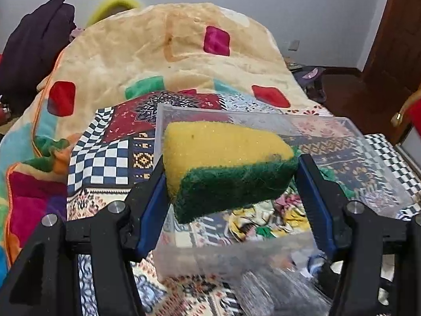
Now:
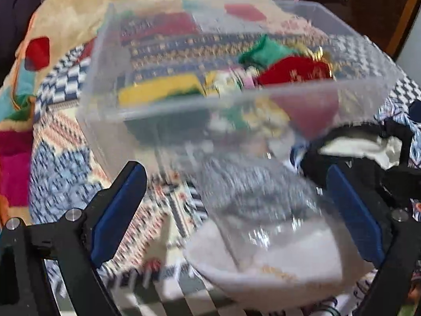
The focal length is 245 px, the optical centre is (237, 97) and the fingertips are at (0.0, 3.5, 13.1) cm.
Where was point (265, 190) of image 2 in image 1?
[295, 306]
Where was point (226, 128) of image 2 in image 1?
[257, 240]
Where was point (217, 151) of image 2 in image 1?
[250, 262]
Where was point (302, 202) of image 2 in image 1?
[320, 315]
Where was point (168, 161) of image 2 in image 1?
[207, 264]
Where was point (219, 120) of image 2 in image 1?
[251, 235]
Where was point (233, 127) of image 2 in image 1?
[262, 239]
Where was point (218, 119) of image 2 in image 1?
[250, 234]
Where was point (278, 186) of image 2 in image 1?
[305, 304]
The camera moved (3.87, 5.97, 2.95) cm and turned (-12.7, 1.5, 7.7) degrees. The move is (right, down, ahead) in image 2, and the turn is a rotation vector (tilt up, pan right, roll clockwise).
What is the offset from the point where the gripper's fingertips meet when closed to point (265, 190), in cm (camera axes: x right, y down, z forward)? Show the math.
Same point in image 1: (295, 306)
Lens distortion: too large to triangulate
Depth by eye ≈ 11.6 cm
Right of the camera ≈ 1.4 cm
Down from the camera ≈ 4.6 cm
Offset = (right, down, depth) − fingertips = (1.4, 4.6, 11.6) − (0.0, 3.5, 13.1) = (1.4, 1.1, -1.5) cm
Between the fingers? yes
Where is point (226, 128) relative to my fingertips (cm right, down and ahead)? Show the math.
Same point in image 1: (257, 240)
Lens distortion: too large to triangulate
Depth by eye ≈ 15.6 cm
Right of the camera = (x − centre x) × depth ÷ focal length = (226 − 237) × 15.6 ÷ 245 = -0.7 cm
Down from the camera = (y − centre y) × depth ÷ focal length = (128 − 97) × 15.6 ÷ 245 = 2.0 cm
Offset = (right, down, depth) − fingertips = (-0.7, 2.0, 15.6) − (0.0, 3.5, 13.1) = (-0.7, -1.5, 2.5) cm
Between the fingers? no
